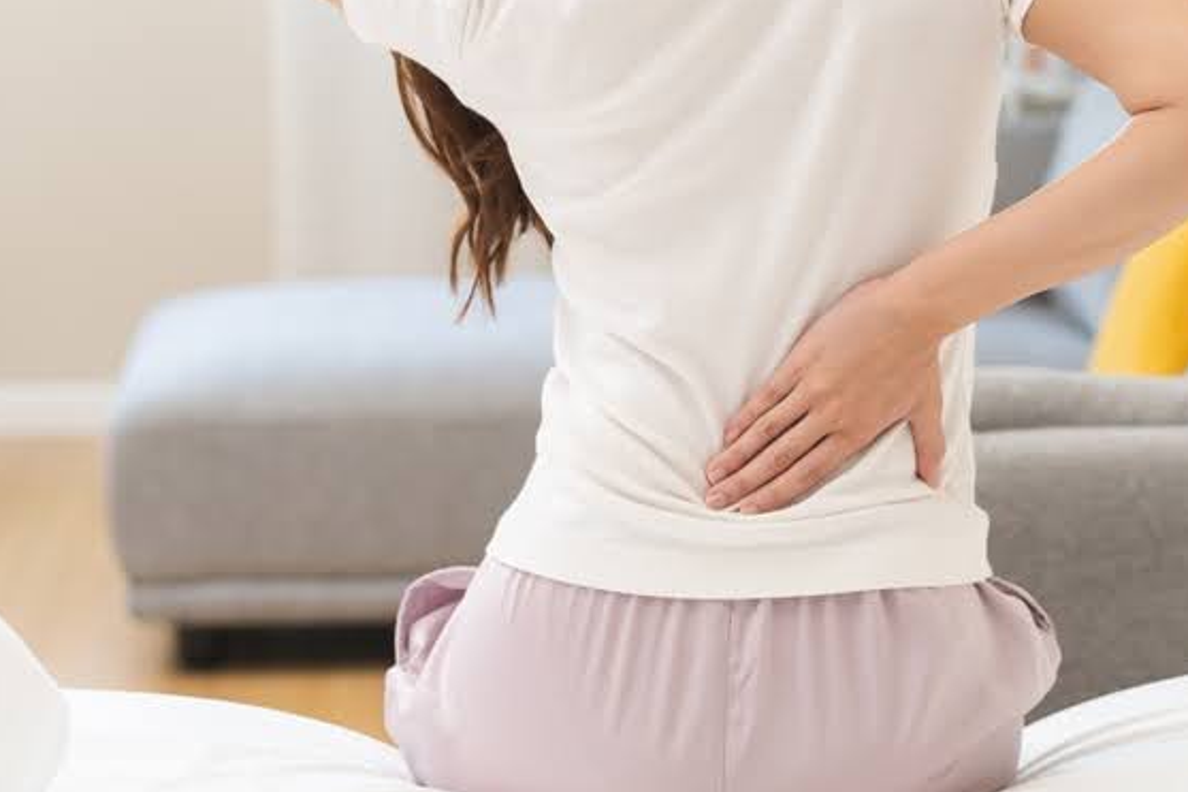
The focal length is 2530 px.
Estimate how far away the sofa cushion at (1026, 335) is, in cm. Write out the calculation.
Endpoints: (975, 332), (1091, 337)
True size ≈ 18.1 cm
Size in pixels = √((1091 − 975)² + (337 − 332)²) = 116 px
Distance from the camera = focal length × true size ÷ size in pixels = 2530 × 18.1 ÷ 116 = 394.8 cm
